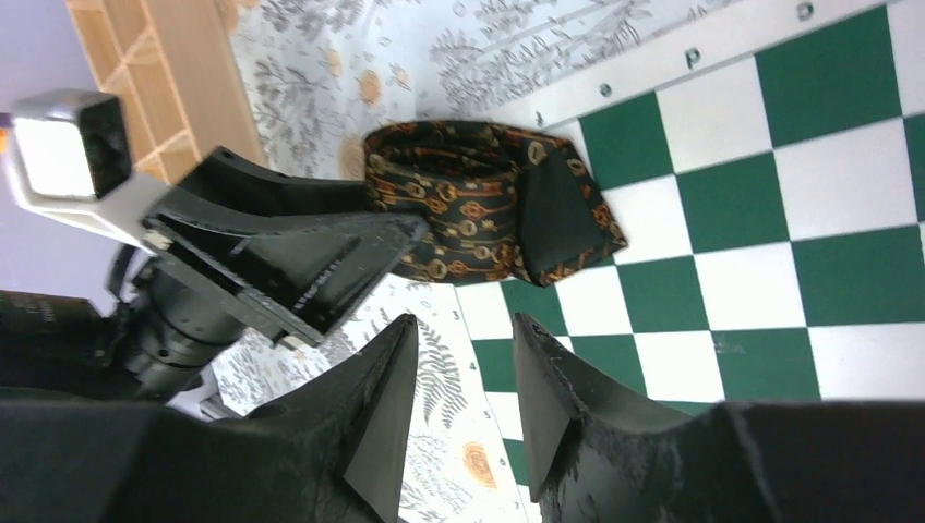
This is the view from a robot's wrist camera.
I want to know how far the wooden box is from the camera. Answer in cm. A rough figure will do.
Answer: Roughly 35 cm from the viewpoint.
